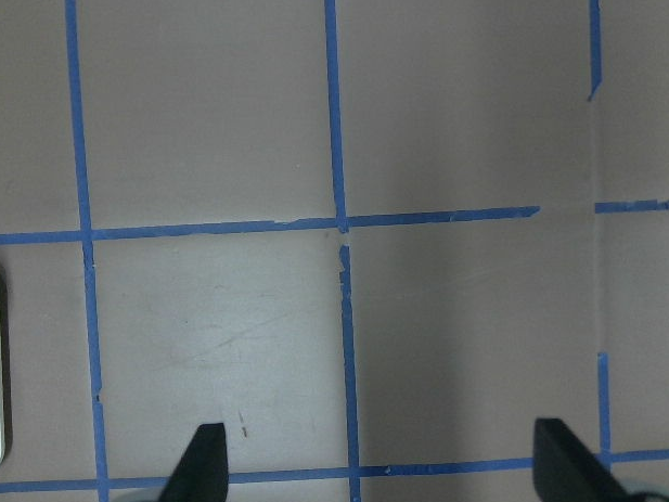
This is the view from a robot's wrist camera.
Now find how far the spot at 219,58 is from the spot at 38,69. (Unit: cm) 16.9 cm
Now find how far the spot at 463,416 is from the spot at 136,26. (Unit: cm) 47.8 cm
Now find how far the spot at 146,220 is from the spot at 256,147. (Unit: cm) 12.3 cm
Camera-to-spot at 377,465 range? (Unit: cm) 48.1 cm
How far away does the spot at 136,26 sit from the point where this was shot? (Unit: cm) 46.3 cm
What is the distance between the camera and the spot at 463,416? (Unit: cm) 47.8 cm
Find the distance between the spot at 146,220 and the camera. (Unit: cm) 47.2 cm
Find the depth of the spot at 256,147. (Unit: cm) 46.8 cm
